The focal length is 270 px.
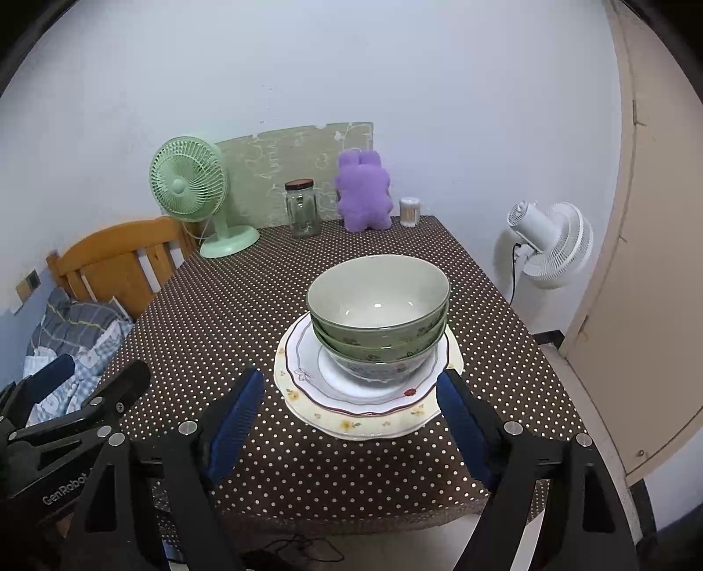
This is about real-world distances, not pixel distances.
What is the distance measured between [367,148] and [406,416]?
0.67 metres

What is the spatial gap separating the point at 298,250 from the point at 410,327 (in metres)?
0.47

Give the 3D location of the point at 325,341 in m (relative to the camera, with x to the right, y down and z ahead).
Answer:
(-0.020, 0.035, 0.227)

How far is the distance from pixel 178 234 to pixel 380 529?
876mm

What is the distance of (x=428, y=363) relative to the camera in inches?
10.41

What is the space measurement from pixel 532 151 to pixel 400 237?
573mm

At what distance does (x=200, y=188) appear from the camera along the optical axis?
47.9 cm

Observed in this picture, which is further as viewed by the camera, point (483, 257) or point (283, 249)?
point (483, 257)

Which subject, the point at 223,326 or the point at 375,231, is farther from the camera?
the point at 375,231

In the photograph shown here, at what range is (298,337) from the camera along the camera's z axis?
303 mm

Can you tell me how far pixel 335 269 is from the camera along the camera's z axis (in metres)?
0.28

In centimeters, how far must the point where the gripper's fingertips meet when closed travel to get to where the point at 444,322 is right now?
11.7

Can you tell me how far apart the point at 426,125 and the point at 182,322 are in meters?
0.75

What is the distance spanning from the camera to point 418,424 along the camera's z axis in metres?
0.22

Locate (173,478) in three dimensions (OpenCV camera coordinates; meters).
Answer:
(-0.047, 0.048, 0.049)

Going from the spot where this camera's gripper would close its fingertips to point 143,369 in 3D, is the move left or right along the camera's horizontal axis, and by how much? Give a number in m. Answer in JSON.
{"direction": "left", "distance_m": 0.115}

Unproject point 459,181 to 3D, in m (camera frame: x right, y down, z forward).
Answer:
(0.329, -0.353, 0.704)

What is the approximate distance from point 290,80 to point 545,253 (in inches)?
33.24

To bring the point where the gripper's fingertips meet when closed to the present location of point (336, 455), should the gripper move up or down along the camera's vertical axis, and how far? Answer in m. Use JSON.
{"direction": "down", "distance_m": 0.115}

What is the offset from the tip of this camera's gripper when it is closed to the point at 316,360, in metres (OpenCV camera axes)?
(-0.038, 0.031, 0.170)

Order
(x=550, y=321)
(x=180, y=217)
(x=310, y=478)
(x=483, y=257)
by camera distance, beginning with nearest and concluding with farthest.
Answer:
(x=310, y=478), (x=180, y=217), (x=483, y=257), (x=550, y=321)

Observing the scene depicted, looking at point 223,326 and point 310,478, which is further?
point 223,326

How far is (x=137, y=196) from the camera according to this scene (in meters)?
0.64

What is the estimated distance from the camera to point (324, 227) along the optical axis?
2.325 ft

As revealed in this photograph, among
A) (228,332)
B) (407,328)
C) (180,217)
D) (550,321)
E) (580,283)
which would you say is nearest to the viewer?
(407,328)

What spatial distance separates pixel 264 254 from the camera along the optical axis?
603 millimetres

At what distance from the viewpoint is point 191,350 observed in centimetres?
36.1
